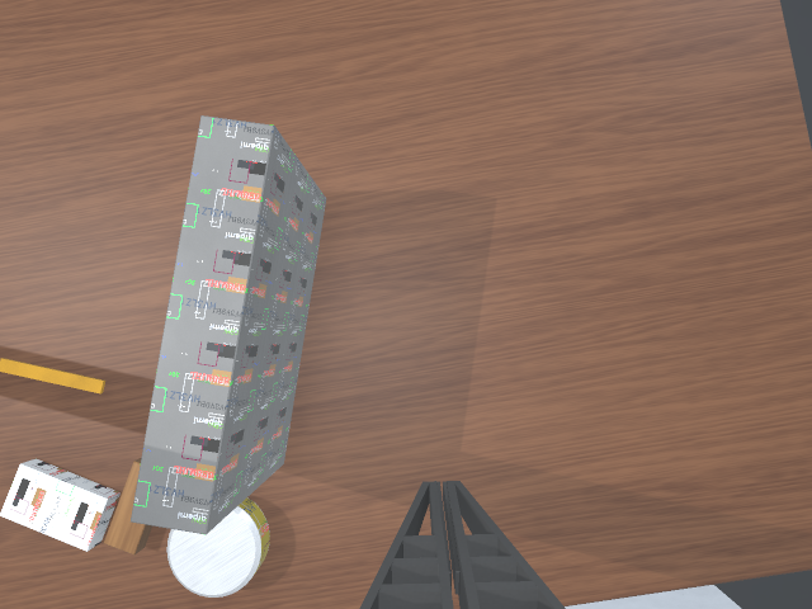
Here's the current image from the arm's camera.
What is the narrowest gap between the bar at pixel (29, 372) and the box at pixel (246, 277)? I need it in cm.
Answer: 13.7 cm
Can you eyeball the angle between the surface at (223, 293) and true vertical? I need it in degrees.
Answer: 90°
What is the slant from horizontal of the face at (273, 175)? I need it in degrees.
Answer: 90°
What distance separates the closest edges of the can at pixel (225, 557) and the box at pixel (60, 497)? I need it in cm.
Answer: 6.8 cm
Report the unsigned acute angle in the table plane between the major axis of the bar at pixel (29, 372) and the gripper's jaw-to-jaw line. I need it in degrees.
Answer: 13°
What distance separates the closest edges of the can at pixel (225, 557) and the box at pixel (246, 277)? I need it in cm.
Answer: 3.2 cm
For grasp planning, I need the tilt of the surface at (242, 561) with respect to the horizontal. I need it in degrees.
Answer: 0°
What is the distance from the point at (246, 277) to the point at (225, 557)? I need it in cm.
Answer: 28.4 cm
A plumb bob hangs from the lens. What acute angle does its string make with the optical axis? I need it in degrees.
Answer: 4°
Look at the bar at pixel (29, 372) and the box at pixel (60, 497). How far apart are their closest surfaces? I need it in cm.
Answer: 7.4 cm
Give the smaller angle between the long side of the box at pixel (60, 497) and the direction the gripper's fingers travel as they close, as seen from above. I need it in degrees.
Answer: 21°
